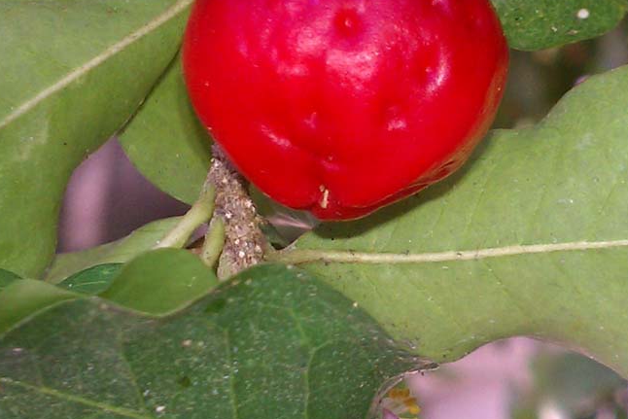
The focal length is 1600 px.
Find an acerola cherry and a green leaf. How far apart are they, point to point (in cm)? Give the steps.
Acerola cherry: pixel (343, 68), depth ≈ 9.5 cm
Green leaf: pixel (168, 138), depth ≈ 12.0 cm
Difference in the image plane ≈ 1.4 cm
Depth difference = 12.0 - 9.5 = 2.5 cm
Distance = √(difference in the image plane² + depth difference²) = √(1.4² + 2.5²) = 2.9 cm
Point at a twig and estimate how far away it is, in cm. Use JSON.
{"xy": [235, 218], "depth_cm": 11.0}
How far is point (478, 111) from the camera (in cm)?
9.9
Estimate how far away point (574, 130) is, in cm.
10.7
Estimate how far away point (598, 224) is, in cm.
10.5
